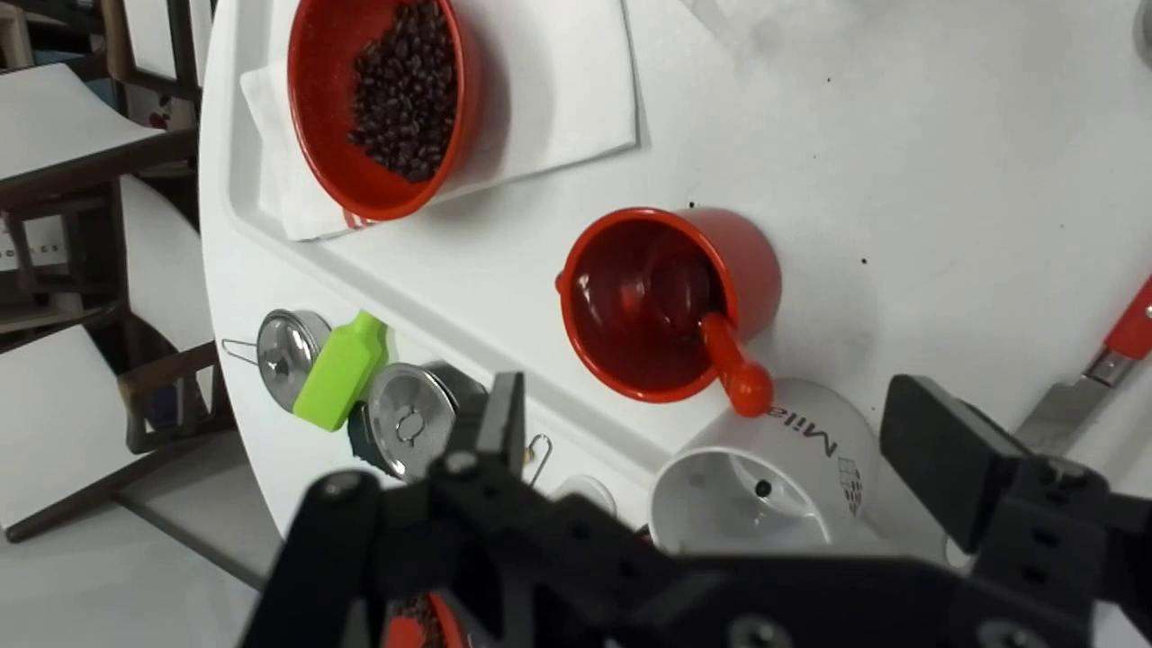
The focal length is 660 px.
how wide would u say the red mug @ [670, 277] is
around 11 cm
Camera-to-white mug @ [758, 514] range?
around 35 cm
